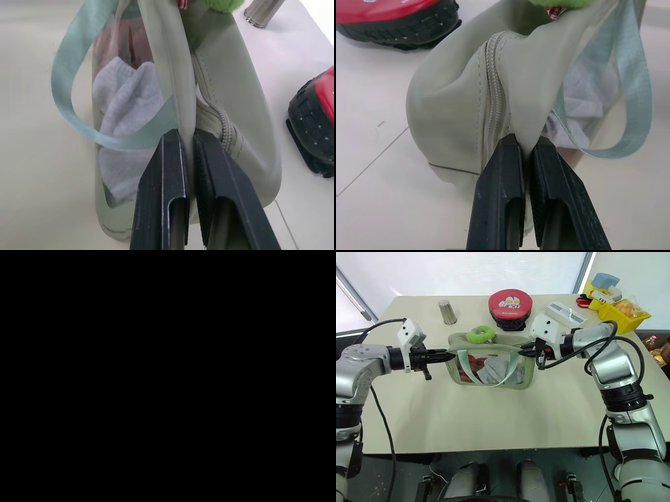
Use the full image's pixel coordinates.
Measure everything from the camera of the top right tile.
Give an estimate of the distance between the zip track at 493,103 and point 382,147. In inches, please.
8.2 in

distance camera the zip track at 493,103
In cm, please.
9.8 cm

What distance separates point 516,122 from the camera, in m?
0.084 m

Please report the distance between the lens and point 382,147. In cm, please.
24.9 cm

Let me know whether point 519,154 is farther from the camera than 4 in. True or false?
False

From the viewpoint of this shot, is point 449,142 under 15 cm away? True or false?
True

